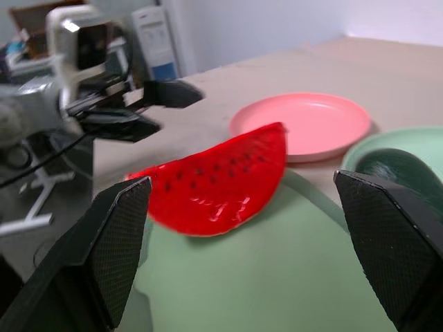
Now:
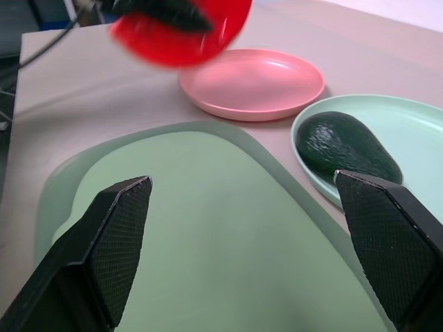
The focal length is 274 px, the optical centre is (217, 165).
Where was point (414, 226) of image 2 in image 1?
on the gripper
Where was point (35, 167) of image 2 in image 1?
hidden
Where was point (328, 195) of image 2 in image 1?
hidden
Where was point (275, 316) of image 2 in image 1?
out of view
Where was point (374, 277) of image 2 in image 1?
on the gripper
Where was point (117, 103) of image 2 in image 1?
[177, 152]
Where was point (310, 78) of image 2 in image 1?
[356, 116]
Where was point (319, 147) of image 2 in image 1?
hidden
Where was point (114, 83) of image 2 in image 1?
[174, 134]
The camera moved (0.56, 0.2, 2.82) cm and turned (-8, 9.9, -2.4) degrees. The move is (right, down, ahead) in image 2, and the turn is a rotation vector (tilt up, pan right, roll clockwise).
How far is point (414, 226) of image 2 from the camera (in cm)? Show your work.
In image 1: it moves with the camera, so can't triangulate
Estimated depth: about 6.3 cm
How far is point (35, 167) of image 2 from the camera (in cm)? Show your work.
In image 1: hidden, so can't triangulate
Estimated depth: about 26.8 cm
